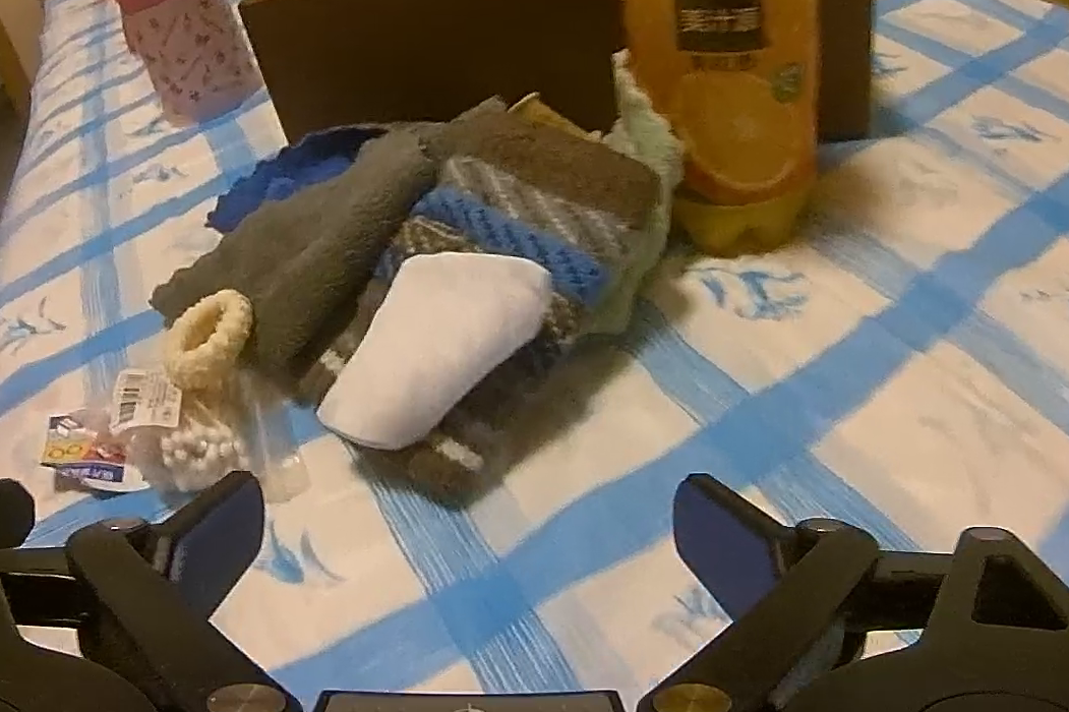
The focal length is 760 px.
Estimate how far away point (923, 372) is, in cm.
25.6
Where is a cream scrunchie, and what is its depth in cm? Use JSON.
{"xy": [211, 338], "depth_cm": 30.0}
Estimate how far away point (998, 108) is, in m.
0.372
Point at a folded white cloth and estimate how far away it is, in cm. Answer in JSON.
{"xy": [441, 345], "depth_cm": 25.6}
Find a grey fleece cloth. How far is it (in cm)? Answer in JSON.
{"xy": [307, 235], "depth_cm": 33.0}
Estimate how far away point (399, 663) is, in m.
0.220
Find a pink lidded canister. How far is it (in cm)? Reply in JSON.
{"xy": [184, 42], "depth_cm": 54.2}
